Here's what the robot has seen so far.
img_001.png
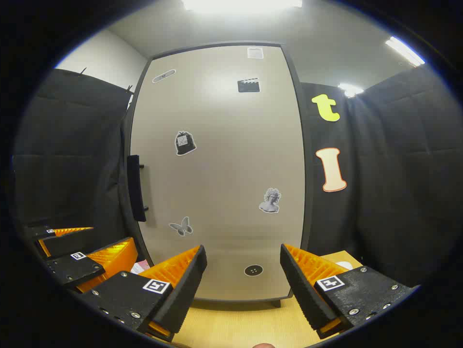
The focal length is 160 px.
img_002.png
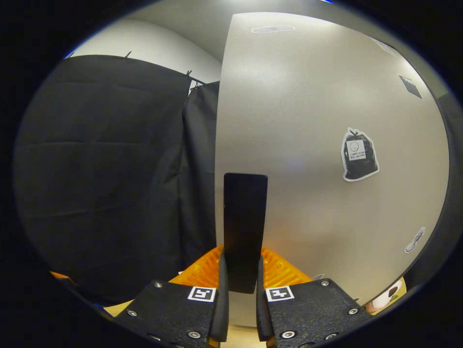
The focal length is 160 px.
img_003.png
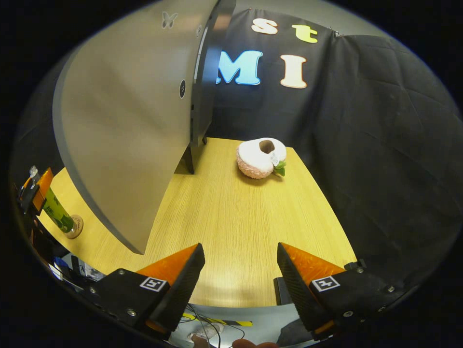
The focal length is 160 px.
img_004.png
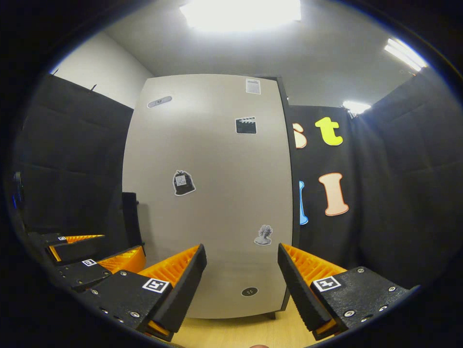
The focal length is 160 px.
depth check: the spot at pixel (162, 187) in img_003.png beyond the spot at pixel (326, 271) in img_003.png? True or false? True
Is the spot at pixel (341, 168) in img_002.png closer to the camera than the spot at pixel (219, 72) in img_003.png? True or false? True
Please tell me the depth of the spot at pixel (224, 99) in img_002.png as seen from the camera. 15.1 cm
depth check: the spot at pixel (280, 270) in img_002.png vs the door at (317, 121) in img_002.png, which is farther The door at (317, 121) in img_002.png
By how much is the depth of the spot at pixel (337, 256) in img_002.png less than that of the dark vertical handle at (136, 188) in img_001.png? 14.6 cm
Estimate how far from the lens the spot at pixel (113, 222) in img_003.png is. 9.8 cm
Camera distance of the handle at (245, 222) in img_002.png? 11.0 cm
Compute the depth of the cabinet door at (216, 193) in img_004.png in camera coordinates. 27.8 cm
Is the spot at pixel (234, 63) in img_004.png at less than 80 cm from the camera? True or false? False
